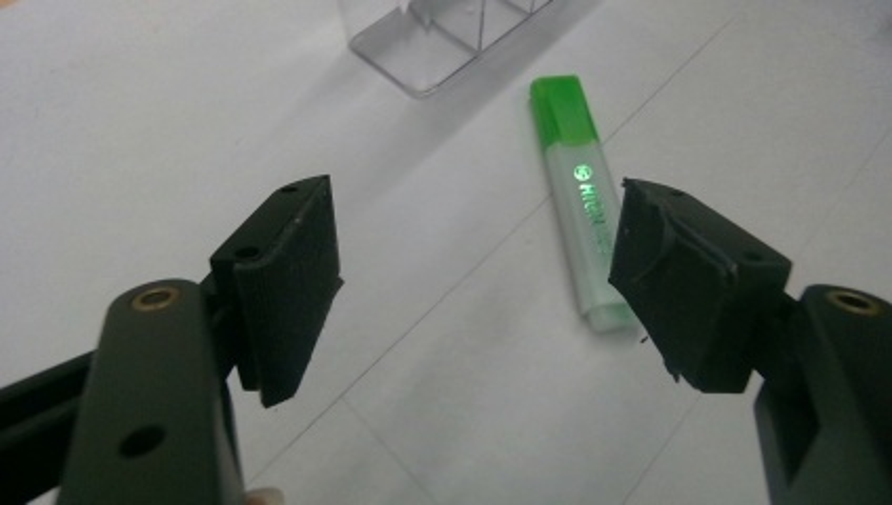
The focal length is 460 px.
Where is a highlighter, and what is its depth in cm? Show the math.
Pixel: (585, 203)
Opposite edges: (555, 209), (614, 195)
Apparent span = √((614 − 555)² + (209 − 195)²) = 61 px
Physical span ≈ 2.4 cm
Depth = focal length × physical span ÷ apparent span = 460 × 2.4 ÷ 61 = 18.1 cm
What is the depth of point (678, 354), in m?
0.087
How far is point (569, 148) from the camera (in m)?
0.194
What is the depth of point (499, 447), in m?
0.158
